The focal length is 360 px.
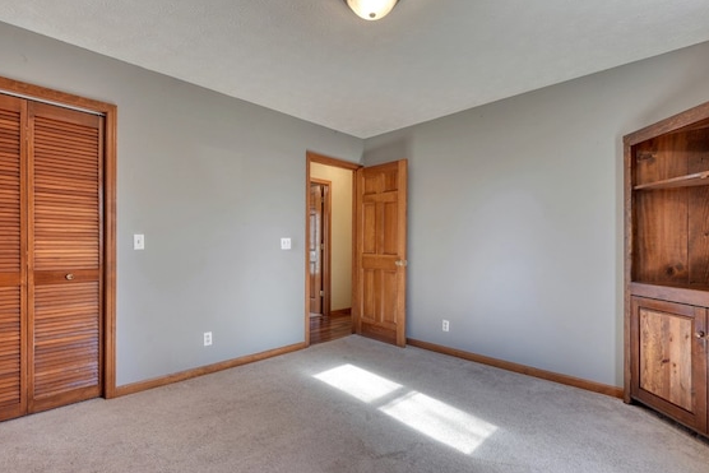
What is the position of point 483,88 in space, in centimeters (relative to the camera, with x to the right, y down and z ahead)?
(108, -123, 307)

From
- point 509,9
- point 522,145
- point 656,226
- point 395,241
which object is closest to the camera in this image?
point 509,9

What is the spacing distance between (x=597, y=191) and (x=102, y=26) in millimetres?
3540

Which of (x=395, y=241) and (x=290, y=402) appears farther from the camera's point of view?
(x=395, y=241)

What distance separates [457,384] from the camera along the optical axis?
2.87 metres

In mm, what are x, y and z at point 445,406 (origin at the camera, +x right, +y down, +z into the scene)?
(633, 1181, 2484)

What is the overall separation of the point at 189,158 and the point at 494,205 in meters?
2.70

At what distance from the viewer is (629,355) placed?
250 cm

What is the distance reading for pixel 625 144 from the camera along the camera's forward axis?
256 cm

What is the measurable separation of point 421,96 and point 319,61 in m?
1.04

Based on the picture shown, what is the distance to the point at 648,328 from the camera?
2374mm

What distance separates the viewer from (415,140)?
4.00m

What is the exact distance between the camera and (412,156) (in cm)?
402

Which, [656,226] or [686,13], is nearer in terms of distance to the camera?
[686,13]

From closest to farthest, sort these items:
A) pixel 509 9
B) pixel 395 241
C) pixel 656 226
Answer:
pixel 509 9
pixel 656 226
pixel 395 241

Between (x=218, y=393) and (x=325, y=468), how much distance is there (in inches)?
48.8

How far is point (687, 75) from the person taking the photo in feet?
7.94

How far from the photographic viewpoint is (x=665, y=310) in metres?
2.26

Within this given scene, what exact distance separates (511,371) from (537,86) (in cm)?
244

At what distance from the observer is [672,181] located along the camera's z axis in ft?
7.28

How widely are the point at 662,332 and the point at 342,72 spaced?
2783mm

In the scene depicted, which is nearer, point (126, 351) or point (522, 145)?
point (126, 351)

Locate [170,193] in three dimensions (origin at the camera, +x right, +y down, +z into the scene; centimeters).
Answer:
(-147, -34, 289)
